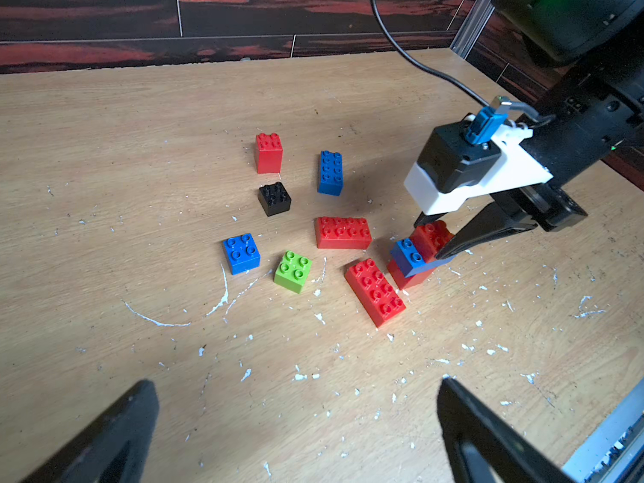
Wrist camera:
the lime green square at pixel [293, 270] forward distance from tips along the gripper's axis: 190 millimeters
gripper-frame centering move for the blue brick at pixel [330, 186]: Right by 56 millimeters / down by 41 millimeters
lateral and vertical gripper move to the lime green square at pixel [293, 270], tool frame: Right by 5 millimeters / down by 86 millimeters
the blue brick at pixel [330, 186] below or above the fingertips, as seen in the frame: Above
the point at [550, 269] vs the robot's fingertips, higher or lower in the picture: Higher
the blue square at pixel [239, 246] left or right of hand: Left
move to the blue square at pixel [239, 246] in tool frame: Left by 53 millimeters / down by 68 millimeters / forward by 204 millimeters
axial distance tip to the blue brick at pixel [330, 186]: 309 millimeters
